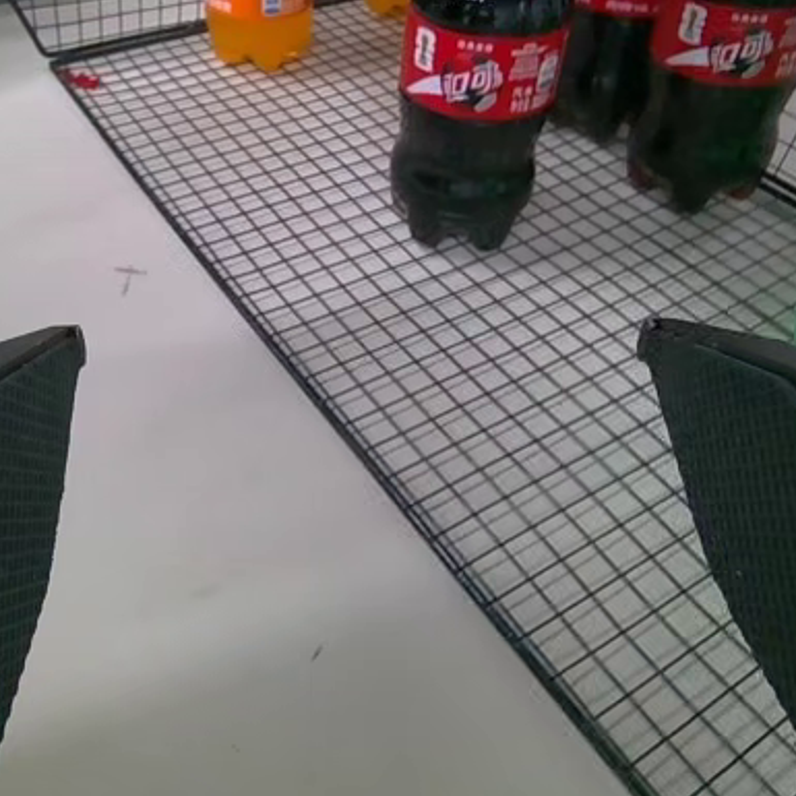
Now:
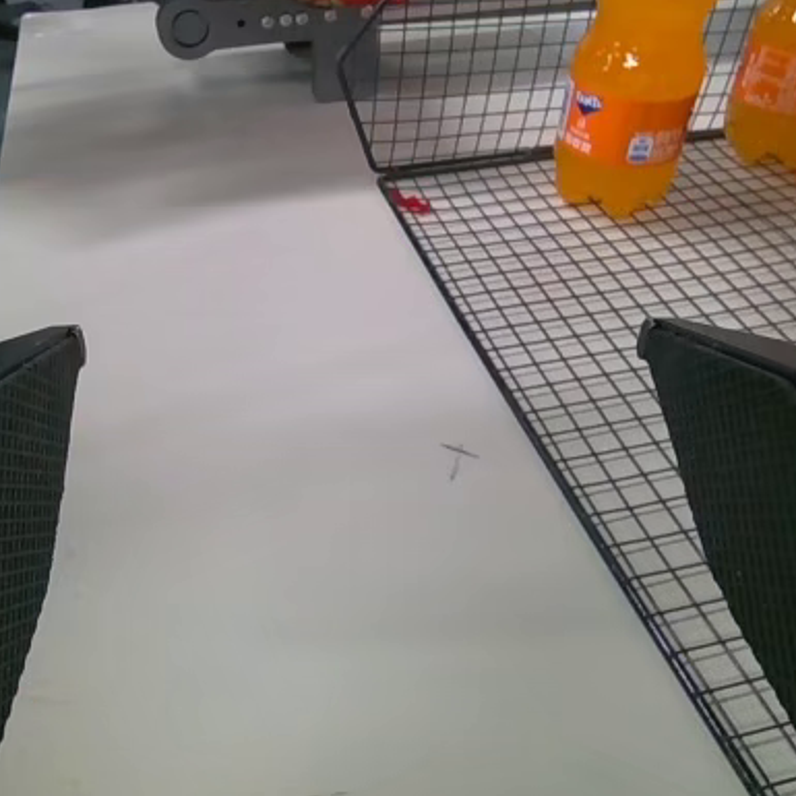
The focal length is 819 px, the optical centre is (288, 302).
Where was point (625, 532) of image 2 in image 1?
[279, 309]
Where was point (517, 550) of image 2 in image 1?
[190, 339]
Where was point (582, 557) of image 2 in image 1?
[244, 333]
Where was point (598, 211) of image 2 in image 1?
[253, 68]
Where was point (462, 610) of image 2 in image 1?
[144, 393]
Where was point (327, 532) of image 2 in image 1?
hidden
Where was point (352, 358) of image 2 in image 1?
[33, 218]
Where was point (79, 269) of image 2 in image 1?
out of view
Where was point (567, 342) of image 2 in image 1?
[228, 175]
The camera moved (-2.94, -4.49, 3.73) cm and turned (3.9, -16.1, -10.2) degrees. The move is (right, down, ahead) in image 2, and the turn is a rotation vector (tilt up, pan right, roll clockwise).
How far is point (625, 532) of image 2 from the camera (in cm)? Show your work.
Match in image 1: (279, 309)
Lens distortion: small
Corrected for the turn = (279, 309) rotated by (-3.9, 16.1, 10.2) degrees = (508, 386)
Disparity in y = 386 - 532 = -146 px
Pixels from centre = 386 - 302 = 84 px
Depth = (focal length * move down - pixels from centre * move ahead) / disparity = (819 * (-4.49) - 84 * 3.73) / (-146) = (-3677.31 - 313.32) / (-146) = -3990.63 / (-146) = 27.3 cm
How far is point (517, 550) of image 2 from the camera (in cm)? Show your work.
Match in image 1: (190, 339)
Lens distortion: small
Corrected for the turn = (190, 339) rotated by (-3.9, 16.1, 10.2) degrees = (411, 398)
Disparity in y = 398 - 550 = -152 px
Pixels from centre = 398 - 302 = 96 px
Depth = (focal length * move down - pixels from centre * move ahead) / disparity = (819 * (-4.49) - 96 * 3.73) / (-152) = (-3677.31 - 358.08) / (-152) = -4035.39 / (-152) = 26.5 cm
